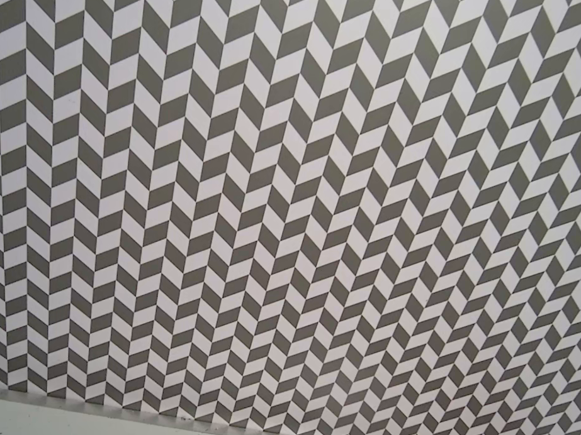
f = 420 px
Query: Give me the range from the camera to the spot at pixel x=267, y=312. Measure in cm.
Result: About 50.3 centimetres
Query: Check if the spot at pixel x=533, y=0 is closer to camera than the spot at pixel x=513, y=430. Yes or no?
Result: Yes
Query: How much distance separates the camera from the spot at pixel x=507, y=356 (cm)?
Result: About 57.8 centimetres
